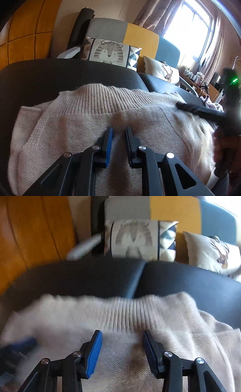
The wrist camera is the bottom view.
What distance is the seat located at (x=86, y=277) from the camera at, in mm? 321
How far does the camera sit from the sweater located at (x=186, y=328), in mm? 128
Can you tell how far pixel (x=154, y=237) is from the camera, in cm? 62.4
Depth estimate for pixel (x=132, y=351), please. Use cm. 11.5
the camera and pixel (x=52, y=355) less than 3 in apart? Nope.
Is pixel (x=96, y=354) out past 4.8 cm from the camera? Yep.
